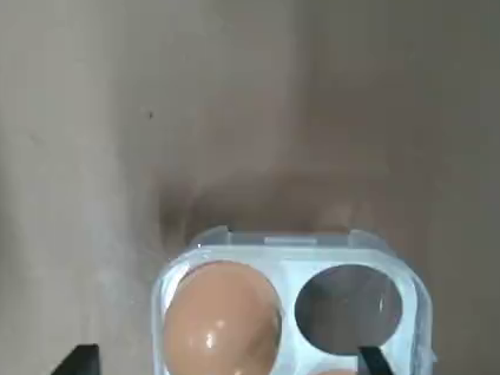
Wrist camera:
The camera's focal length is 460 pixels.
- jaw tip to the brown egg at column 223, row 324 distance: 2 centimeters.
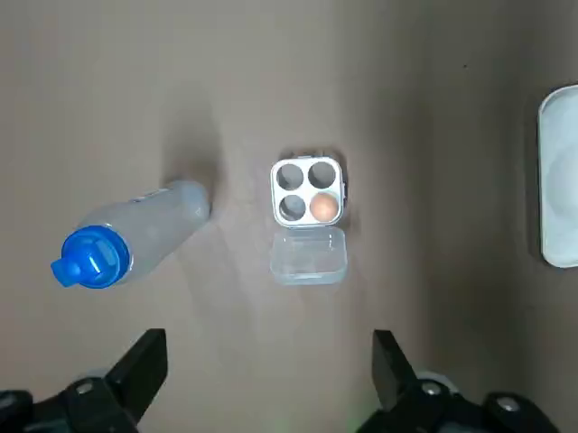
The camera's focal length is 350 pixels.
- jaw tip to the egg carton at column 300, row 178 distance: 39 centimeters.
